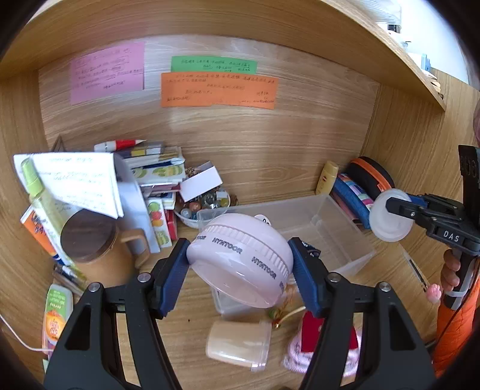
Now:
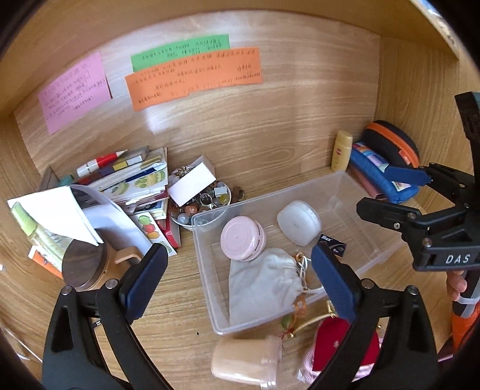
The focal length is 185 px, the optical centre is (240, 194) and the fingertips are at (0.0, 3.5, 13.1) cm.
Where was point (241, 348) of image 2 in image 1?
[237, 330]
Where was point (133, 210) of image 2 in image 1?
[147, 194]
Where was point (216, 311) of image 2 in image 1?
[218, 292]
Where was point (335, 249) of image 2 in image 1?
[311, 253]
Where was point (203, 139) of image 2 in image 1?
[214, 147]
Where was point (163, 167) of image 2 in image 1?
[180, 163]
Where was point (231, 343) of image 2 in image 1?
[226, 324]
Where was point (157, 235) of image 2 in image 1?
[161, 223]
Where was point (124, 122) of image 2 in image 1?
[148, 114]
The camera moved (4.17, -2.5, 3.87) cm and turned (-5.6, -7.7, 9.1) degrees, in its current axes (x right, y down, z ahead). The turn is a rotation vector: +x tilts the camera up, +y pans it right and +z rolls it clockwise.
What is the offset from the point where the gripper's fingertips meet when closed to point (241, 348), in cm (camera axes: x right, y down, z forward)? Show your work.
Match in image 1: (237, 330)
Lens distortion: too large to triangulate
Depth ≈ 13.6 cm
Right of the camera ≈ 0.2 cm
Down from the camera ≈ 15.4 cm
Offset = (right, down, depth) - fingertips = (0.2, 15.4, 13.6) - (0.0, 3.5, 13.1) = (0.2, 11.9, 0.5) cm
Between the fingers? no
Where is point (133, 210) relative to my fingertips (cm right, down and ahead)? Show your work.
Match in image 1: (147, 194)
Lens distortion: too large to triangulate
Depth ≈ 20.5 cm
Right of the camera ≈ -13.5 cm
Down from the camera ≈ 2.0 cm
Offset = (right, down, depth) - fingertips = (-13.5, 2.0, 20.5) - (0.0, 3.5, 13.1) = (-13.5, -1.5, 7.4) cm
Between the fingers? no
